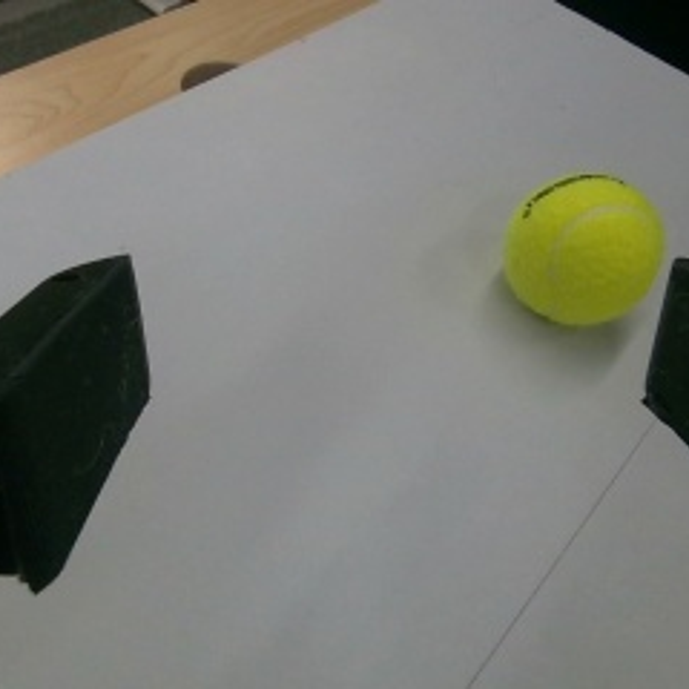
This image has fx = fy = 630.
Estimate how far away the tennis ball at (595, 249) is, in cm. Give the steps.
True size ~ 6.3 cm
Opposite edges: (506, 249), (664, 249)
Apparent size = 664 - 506 = 158 px
Depth = focal length * true size / apparent size = 630 * 6.3 / 158 = 25.1 cm
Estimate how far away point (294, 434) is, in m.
0.244
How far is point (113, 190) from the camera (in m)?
0.304
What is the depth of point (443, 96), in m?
0.386
